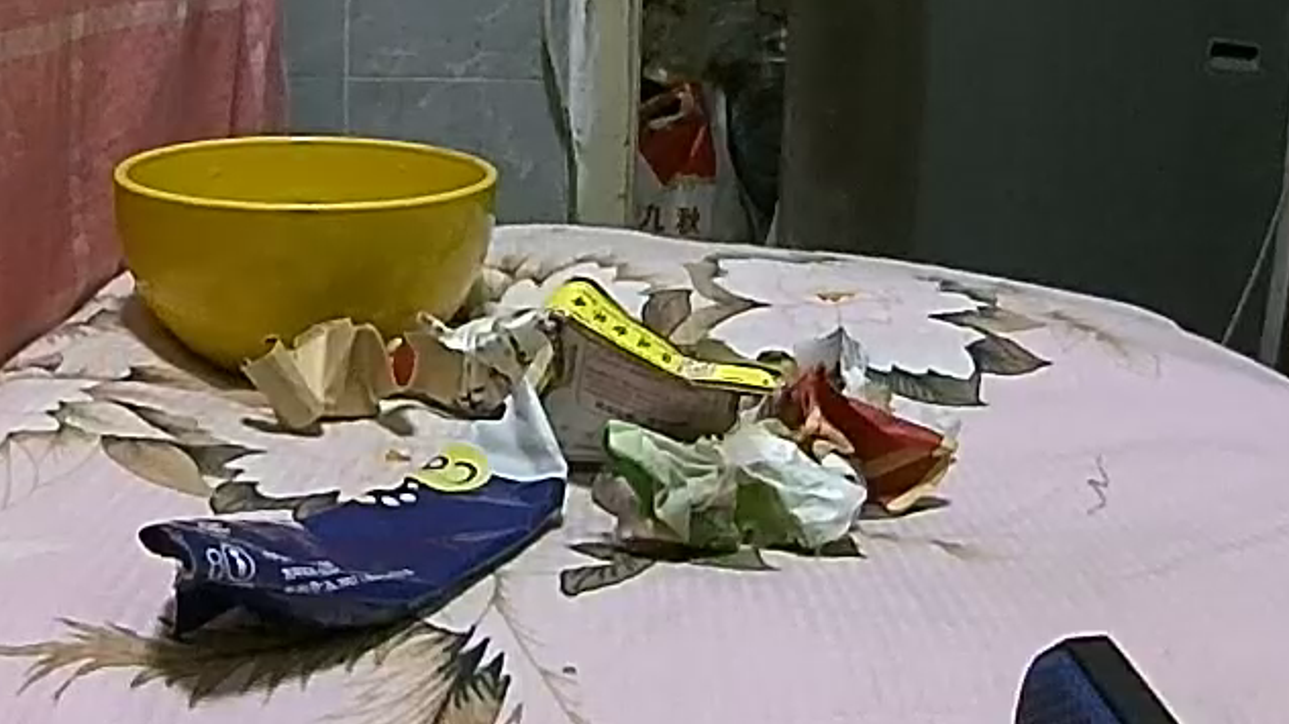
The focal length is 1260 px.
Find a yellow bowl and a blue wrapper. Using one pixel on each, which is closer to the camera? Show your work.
Yellow bowl: pixel (262, 237), depth ≈ 38.5 cm
Blue wrapper: pixel (374, 559), depth ≈ 25.7 cm
Compare the depths: 25.7 < 38.5
Closer: blue wrapper
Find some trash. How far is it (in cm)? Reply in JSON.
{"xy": [727, 496], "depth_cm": 28.5}
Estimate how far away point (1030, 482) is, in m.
0.332
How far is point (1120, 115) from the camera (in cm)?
121.7
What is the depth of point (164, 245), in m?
0.400
